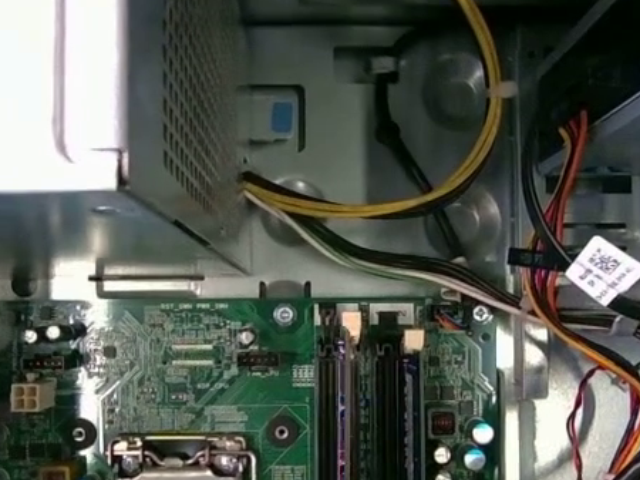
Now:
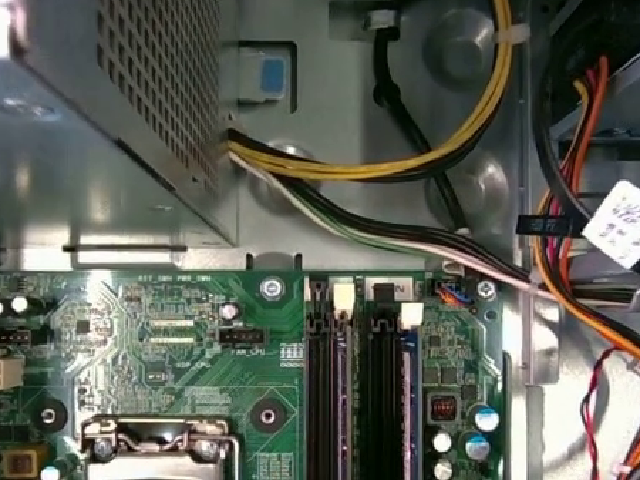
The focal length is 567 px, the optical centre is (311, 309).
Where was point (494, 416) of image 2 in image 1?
[489, 430]
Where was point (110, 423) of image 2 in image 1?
[136, 441]
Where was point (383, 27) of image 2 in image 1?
[383, 72]
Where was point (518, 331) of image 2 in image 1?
[510, 349]
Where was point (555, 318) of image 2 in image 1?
[544, 338]
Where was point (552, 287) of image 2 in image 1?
[540, 313]
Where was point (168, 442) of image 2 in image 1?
[190, 457]
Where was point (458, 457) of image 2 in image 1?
[457, 468]
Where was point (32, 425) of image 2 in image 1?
[63, 443]
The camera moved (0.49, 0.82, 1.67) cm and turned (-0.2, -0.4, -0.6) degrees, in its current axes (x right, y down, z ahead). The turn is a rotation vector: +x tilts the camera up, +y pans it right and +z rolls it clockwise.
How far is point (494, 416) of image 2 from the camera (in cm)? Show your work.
Match in image 1: (489, 430)
Lens distortion: small
Without the rotation = (489, 430) rotated by (0.2, 0.4, 0.6) degrees = (492, 430)
Shift in y = 430 - 416 = 14 px
Pixels from centre = 430 - 309 = 121 px
Depth = (focal length · move down - pixels from centre · move ahead) / shift = (567 · 0.82 - 121 · 1.67) / 14 = (464.94 - 202.07) / 14 = 262.87 / 14 = 18.8 cm
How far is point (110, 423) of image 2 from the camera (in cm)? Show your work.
Match in image 1: (136, 441)
Lens distortion: small
Without the rotation = (136, 441) rotated by (0.2, 0.4, 0.6) degrees = (139, 437)
Shift in x = 139 - 110 = 29 px
Pixels from centre = 139 - 311 = -172 px
Depth = (focal length · move right - pixels from centre · move ahead) / shift = (567 · 0.49 - (-172) · 1.67) / 29 = (277.83 - (-287.24)) / 29 = 565.07 / 29 = 19.5 cm
